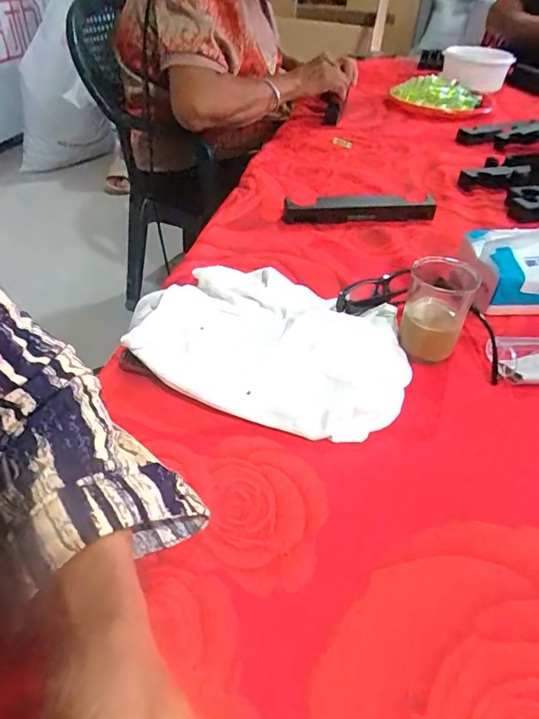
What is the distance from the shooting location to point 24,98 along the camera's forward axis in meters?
1.845

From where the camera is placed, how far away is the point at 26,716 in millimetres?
232

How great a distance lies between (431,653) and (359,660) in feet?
0.125

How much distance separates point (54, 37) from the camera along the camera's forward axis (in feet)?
5.763

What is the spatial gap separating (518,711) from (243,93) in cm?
83.2

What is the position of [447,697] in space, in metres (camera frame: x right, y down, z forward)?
(0.087, 0.165, 0.237)

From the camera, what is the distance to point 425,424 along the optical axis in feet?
1.198

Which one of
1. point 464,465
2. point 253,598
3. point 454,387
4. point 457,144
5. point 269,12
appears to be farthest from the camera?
point 269,12

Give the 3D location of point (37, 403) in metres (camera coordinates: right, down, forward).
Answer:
(-0.139, 0.026, 0.291)

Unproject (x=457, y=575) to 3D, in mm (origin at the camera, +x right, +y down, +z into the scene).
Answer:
(109, 126, 281)

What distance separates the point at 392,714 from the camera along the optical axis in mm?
232

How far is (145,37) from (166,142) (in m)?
0.170

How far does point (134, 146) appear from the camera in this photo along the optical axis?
971 millimetres

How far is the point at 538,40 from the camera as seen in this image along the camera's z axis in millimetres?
1031

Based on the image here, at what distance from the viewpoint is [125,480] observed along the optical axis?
27.4cm

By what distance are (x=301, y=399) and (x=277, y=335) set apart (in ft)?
0.225

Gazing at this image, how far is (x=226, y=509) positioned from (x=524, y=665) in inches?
7.12

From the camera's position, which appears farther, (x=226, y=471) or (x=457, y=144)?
(x=457, y=144)

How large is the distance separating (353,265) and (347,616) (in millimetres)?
365

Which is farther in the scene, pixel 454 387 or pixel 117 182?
pixel 117 182

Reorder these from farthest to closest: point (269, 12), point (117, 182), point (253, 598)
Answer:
point (117, 182)
point (269, 12)
point (253, 598)

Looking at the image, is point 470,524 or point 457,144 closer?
point 470,524

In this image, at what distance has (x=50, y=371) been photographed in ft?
0.990
